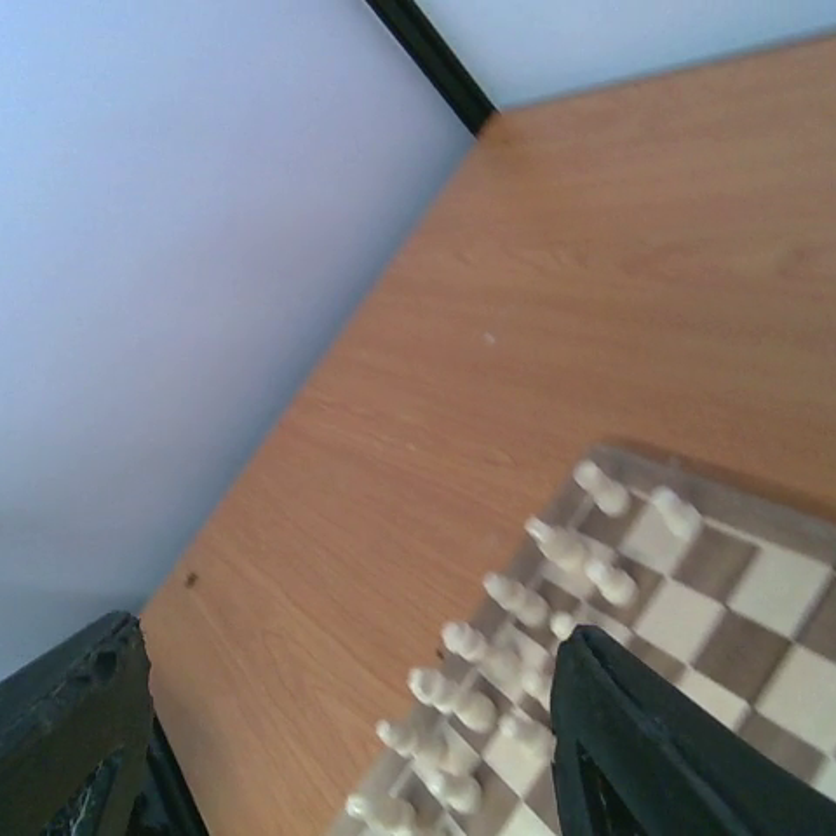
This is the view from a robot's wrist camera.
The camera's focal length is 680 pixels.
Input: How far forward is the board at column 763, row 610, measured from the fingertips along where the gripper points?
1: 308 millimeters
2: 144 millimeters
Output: 2
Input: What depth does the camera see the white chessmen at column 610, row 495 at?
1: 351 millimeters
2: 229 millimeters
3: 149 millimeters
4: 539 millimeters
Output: 1
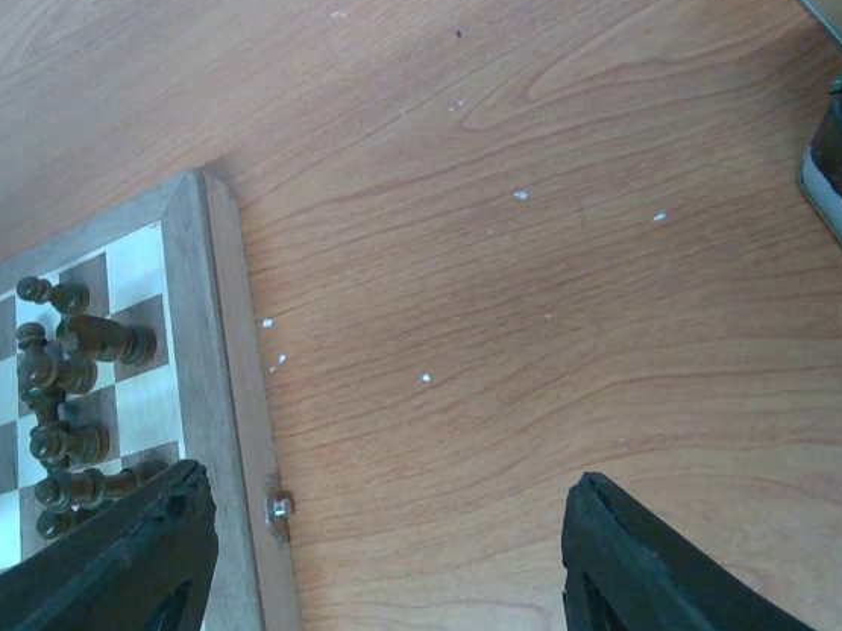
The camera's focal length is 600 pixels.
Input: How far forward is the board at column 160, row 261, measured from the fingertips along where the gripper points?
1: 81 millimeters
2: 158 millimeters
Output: 2
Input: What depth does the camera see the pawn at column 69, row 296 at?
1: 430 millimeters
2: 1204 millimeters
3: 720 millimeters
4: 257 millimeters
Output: 4
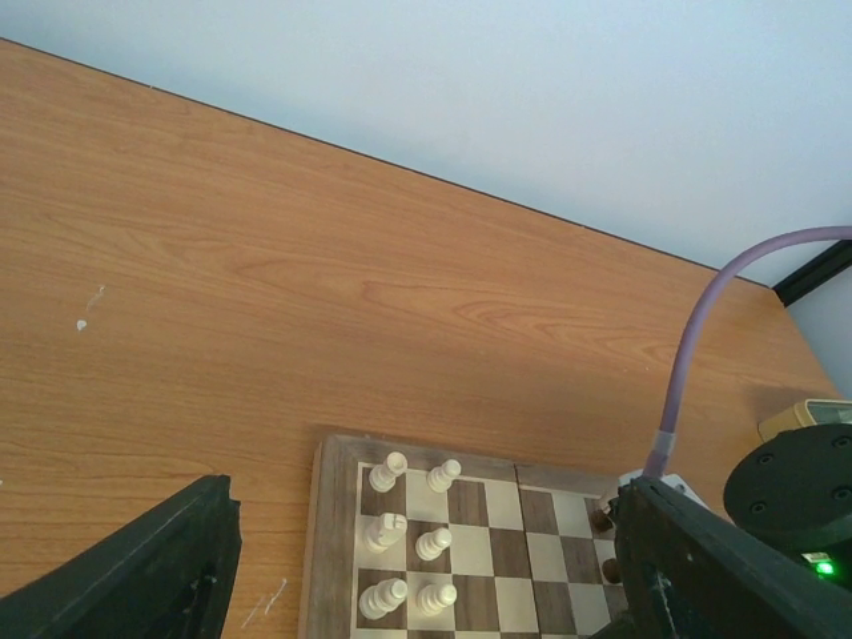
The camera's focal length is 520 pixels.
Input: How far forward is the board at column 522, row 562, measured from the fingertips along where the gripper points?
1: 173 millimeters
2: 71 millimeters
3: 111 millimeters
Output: 1
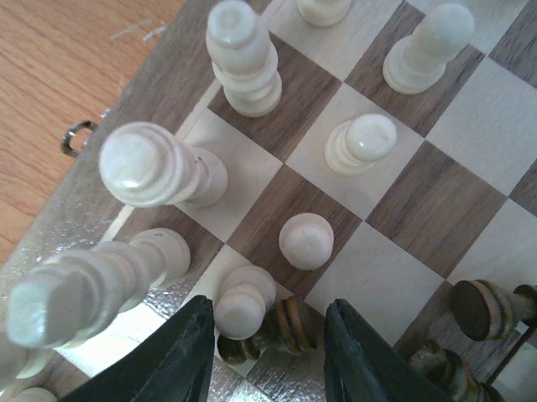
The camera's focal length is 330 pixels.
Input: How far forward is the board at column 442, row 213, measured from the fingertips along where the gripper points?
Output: 16 millimeters
